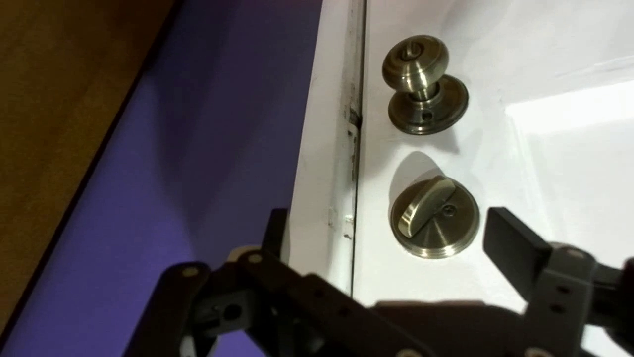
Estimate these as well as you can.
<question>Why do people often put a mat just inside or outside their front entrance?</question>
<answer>It lets people wipe dirt and water off their shoes so the floors stay cleaner.</answer>
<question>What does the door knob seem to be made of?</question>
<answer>It seems to be made of metal with a brass or bronze finish.</answer>
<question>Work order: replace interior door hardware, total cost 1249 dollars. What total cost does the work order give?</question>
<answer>The work order gives a total cost of 1249 dollars.</answer>
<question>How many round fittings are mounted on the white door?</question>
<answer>Two round fittings.</answer>
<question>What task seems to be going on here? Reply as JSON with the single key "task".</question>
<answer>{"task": "reaching toward a door's thumb-turn lock, probably to turn it"}</answer>
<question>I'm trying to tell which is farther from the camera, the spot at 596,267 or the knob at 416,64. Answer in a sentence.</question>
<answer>The knob at 416,64 is more distant.</answer>
